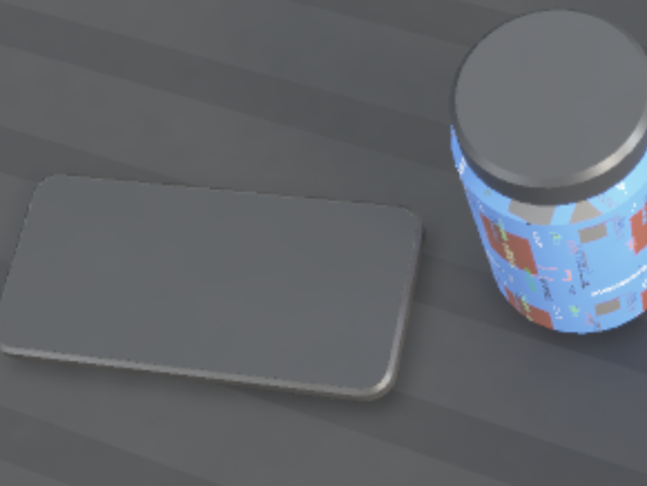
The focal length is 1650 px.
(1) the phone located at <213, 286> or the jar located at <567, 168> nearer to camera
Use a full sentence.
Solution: Of the phone located at <213, 286> and the jar located at <567, 168>, the lower depth value goes to the jar.
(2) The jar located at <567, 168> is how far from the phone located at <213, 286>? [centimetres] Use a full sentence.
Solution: The distance from the phone located at <213, 286> to the jar located at <567, 168> is 16.2 centimetres.
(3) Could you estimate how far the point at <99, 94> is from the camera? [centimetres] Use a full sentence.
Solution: The distance between the camera and the point at <99, 94> comes out to 61.4 centimetres.
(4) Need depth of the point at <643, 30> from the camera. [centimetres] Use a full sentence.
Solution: The range from the camera to the point at <643, 30> is 57.3 centimetres.
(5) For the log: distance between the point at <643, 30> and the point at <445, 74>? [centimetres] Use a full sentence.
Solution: The estimated distance from the point at <445, 74> to the point at <643, 30> is 7.1 centimetres.
